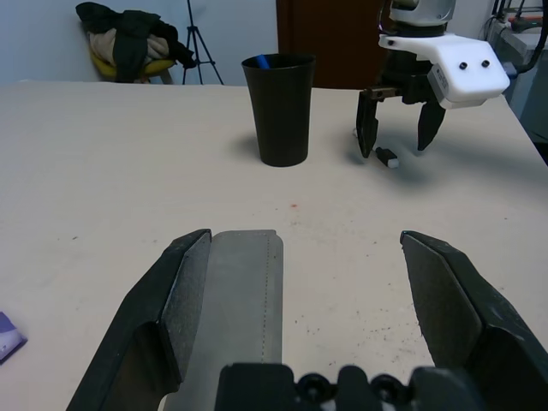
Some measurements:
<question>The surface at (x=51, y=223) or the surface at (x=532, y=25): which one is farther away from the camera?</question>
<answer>the surface at (x=532, y=25)</answer>
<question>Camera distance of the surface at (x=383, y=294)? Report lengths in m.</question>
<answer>0.236 m</answer>
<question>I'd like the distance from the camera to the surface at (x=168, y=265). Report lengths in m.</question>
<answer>0.091 m</answer>
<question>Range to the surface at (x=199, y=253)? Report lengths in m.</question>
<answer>0.109 m</answer>
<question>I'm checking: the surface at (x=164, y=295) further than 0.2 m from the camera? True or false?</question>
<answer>false</answer>
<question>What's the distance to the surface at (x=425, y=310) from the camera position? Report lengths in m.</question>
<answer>0.100 m</answer>
